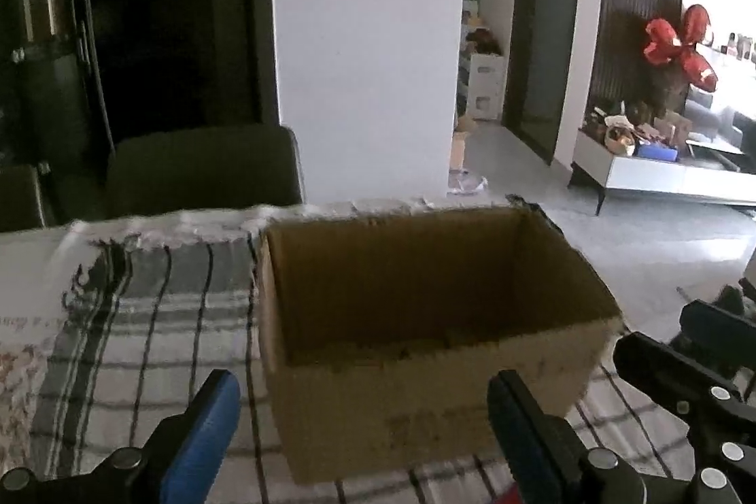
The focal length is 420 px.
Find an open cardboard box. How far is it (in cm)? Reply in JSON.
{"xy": [410, 417], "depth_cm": 24.5}
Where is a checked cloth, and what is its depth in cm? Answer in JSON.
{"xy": [151, 363], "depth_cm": 38.7}
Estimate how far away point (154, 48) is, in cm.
122.1
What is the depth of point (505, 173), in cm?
251.3
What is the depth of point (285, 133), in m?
0.660
